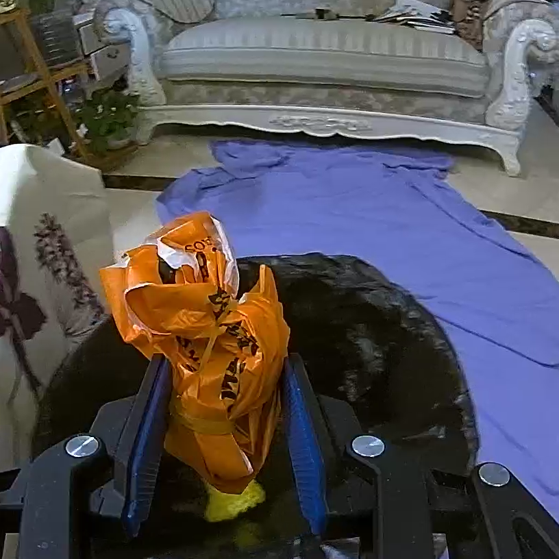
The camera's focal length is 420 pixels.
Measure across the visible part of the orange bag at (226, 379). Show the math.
Physical span ≈ 7.5 cm
Edge pixels: (165, 226), (261, 465)
Apparent span = sqrt((261 - 165)^2 + (465 - 226)^2) = 258 px
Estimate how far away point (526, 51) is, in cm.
108.6
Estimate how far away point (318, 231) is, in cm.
122.4
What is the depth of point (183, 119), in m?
1.717
